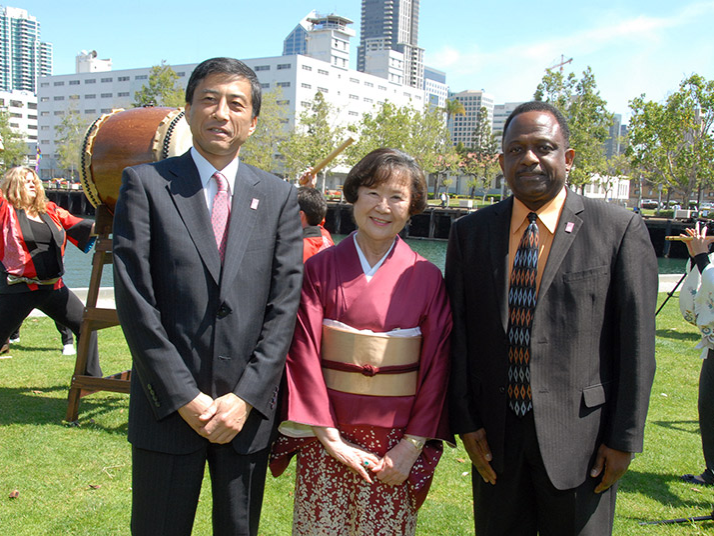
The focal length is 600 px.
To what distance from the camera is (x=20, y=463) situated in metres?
3.89

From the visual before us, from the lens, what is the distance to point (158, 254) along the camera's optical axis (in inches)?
84.1

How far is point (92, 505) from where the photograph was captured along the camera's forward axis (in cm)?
341

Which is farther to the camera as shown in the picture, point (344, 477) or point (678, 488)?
point (678, 488)

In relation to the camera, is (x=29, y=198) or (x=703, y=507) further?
(x=29, y=198)

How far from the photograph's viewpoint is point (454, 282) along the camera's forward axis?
243cm

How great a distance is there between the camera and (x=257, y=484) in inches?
90.1

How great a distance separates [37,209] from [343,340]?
4083 mm

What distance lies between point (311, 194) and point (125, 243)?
9.98 ft

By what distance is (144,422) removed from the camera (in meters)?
2.17

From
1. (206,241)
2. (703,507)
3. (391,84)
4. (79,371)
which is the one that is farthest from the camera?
(391,84)

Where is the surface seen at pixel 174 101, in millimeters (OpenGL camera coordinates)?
(-10110, 9198, -33015)

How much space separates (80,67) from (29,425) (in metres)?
83.1

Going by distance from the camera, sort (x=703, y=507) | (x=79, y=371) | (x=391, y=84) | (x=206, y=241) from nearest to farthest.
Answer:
1. (x=206, y=241)
2. (x=703, y=507)
3. (x=79, y=371)
4. (x=391, y=84)

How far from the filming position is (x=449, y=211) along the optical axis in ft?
127

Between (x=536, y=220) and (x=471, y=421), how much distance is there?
81 centimetres

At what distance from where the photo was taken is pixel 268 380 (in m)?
2.20

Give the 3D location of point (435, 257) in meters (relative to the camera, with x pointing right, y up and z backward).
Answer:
(3.76, 0.50, -28.69)

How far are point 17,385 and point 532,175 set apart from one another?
5.16 metres

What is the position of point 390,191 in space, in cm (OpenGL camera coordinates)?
(14, 31, -240)

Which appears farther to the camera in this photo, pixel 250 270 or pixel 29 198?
pixel 29 198

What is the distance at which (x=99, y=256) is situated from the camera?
4670 millimetres

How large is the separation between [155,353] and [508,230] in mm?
1399
